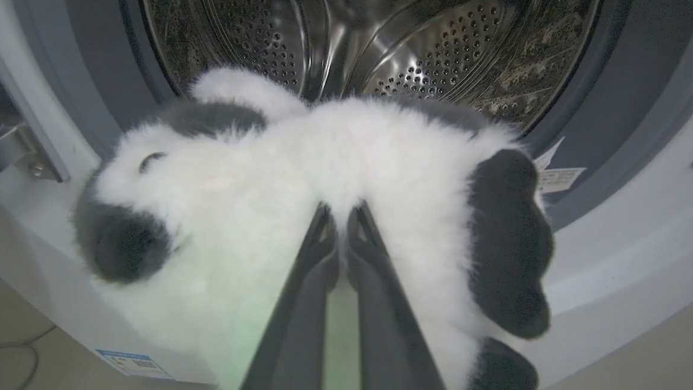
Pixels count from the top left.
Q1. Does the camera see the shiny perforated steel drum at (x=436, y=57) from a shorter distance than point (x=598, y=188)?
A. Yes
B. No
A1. B

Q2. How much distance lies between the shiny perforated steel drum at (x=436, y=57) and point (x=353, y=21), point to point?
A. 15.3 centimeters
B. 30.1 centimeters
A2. A

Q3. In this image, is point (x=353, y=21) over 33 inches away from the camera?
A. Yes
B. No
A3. B

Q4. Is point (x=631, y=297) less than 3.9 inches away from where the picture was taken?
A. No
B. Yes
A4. A

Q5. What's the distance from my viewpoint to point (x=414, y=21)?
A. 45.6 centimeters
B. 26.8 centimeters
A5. A

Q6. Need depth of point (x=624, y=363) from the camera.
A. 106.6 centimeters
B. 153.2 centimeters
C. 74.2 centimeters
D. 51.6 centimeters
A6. D

